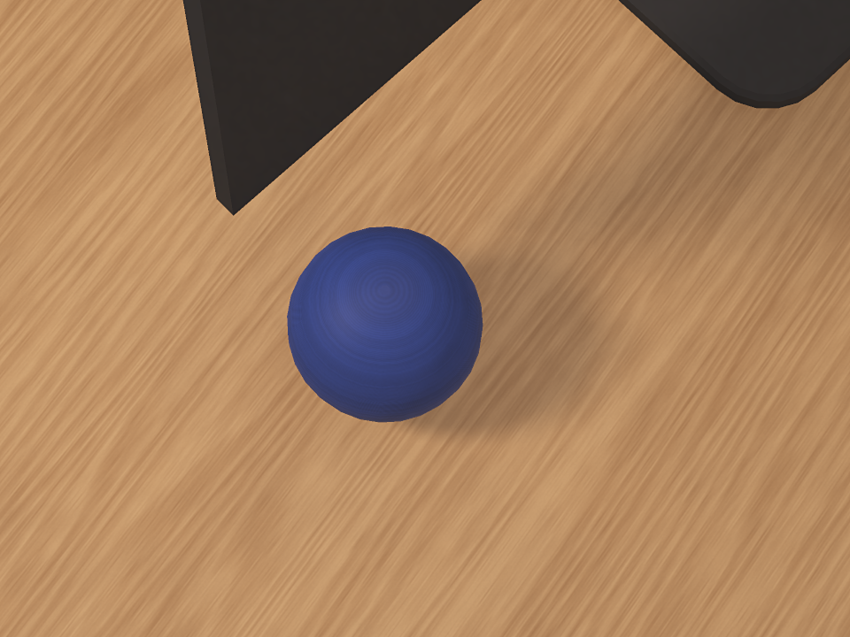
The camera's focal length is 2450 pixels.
1. Point (351, 105) — depth? No need to be exact. Tell me briefly.
Point (351, 105) sits about 79 centimeters away.
2. Tell me the distance from the camera to point (739, 27). No need to be exact. Tell me briefly.
The camera is 90 centimeters from point (739, 27).
3. Has the ball @ (384, 324) got more than 30 centimeters of space between it and the camera? Yes or no?
yes
4. what is distance between the ball @ (384, 324) and point (418, 45)
No need to be exact. Tell me briefly.
Estimated: 9 centimeters.
5. Let me know whether point (418, 45) is farther from the camera than 36 centimeters. Yes or no?
yes
